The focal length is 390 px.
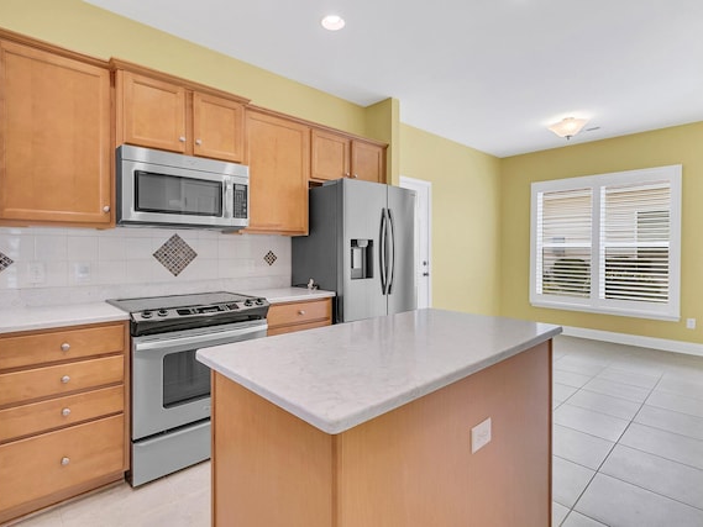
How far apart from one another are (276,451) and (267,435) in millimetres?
52

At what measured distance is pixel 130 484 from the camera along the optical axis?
211cm

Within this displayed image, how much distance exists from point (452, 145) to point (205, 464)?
15.8 ft

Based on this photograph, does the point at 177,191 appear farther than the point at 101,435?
Yes

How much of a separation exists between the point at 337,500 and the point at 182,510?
1.54 meters

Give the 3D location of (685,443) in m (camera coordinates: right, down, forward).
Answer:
(2.22, 1.20, 2.60)

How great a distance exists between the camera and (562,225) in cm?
574

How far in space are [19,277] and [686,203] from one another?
653cm

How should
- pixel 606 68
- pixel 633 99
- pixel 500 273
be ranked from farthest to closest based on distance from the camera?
pixel 500 273 → pixel 633 99 → pixel 606 68

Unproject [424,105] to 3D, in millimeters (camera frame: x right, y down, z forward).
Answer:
(779, -1696, 4158)

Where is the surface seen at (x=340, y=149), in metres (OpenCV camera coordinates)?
(-0.11, -1.06, 3.60)

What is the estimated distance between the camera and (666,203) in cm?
486

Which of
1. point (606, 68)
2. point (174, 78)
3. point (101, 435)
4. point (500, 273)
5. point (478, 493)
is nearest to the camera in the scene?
point (478, 493)

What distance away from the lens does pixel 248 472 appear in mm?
1130

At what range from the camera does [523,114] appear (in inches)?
174

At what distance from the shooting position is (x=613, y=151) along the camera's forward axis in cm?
524

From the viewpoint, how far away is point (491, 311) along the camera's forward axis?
6297 millimetres

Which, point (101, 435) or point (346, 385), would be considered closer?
point (346, 385)

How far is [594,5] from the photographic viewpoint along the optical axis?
8.25 ft

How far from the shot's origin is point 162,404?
7.12 feet

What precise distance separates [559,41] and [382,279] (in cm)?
228

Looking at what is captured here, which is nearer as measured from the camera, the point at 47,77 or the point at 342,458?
the point at 342,458

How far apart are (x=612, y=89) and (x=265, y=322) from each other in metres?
3.89
